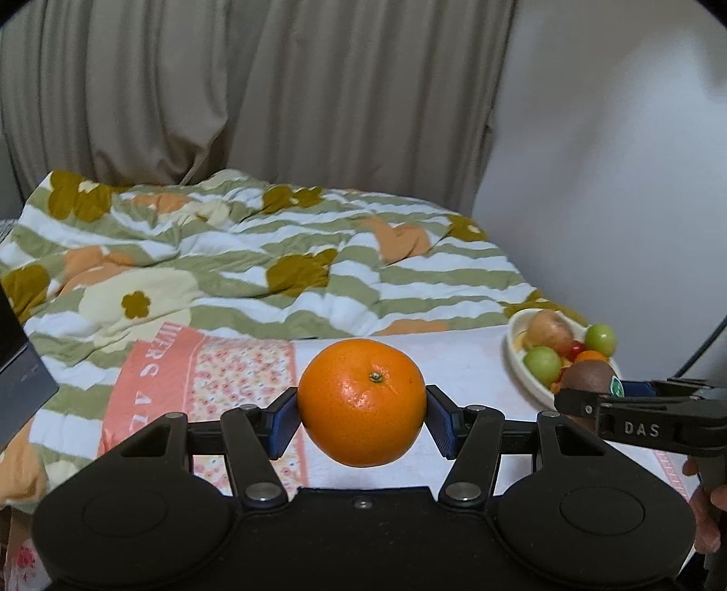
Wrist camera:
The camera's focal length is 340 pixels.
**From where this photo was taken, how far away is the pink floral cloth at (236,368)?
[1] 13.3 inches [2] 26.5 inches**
1

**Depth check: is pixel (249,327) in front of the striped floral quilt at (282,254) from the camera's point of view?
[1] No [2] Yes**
2

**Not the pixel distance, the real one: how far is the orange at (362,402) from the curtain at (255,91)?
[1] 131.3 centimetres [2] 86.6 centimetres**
1

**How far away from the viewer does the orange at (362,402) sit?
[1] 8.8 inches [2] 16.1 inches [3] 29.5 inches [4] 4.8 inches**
4

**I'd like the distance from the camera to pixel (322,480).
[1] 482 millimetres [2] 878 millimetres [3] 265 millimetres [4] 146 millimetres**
3

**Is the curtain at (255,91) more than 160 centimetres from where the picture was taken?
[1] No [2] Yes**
1

